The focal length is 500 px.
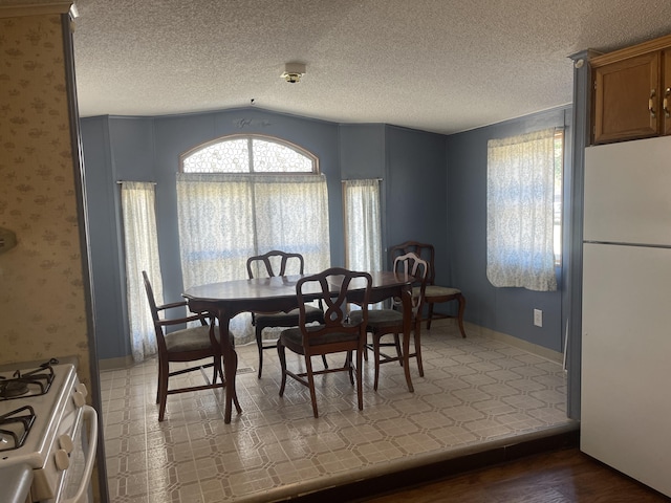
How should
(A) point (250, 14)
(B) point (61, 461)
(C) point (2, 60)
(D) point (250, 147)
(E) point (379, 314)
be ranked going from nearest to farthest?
(B) point (61, 461), (C) point (2, 60), (A) point (250, 14), (E) point (379, 314), (D) point (250, 147)

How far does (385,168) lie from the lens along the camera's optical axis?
16.6 ft

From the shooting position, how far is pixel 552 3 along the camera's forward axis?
82.1 inches

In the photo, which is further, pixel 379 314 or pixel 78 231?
pixel 379 314

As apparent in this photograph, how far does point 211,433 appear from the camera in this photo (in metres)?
2.99

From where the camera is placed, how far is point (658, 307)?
221 centimetres

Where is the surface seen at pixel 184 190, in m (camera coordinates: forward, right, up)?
(4.52, -1.36, 0.55)

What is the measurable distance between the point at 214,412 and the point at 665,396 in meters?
2.53

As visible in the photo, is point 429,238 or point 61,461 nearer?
point 61,461

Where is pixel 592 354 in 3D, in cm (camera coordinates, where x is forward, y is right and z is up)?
(255, 131, -52)

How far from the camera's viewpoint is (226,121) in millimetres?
4684

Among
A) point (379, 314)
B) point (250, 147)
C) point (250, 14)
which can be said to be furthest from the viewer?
point (250, 147)

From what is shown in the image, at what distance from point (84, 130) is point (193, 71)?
4.95 ft

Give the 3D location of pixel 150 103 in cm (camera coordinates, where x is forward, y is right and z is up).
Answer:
(388, -143, 115)

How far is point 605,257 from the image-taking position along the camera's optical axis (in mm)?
2436

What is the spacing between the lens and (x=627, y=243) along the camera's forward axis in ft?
7.62

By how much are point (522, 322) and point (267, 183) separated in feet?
8.69

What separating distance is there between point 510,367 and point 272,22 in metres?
3.06

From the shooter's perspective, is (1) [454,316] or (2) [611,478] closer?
(2) [611,478]

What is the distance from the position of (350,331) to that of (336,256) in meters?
1.94

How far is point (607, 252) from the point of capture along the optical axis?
242 centimetres

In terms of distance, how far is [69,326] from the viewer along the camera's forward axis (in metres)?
1.99

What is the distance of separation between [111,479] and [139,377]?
1.58 m
